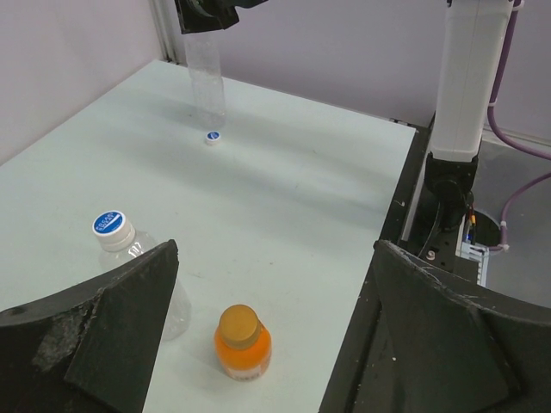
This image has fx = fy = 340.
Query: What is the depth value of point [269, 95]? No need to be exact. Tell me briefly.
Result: Around 793 mm.
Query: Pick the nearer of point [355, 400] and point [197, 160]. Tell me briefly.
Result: Closer: point [355, 400]
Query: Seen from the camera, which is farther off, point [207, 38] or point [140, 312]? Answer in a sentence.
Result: Point [207, 38] is further.
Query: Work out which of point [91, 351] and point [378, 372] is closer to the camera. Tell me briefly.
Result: Point [91, 351].
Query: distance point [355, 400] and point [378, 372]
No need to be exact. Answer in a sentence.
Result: My estimate is 44 mm.
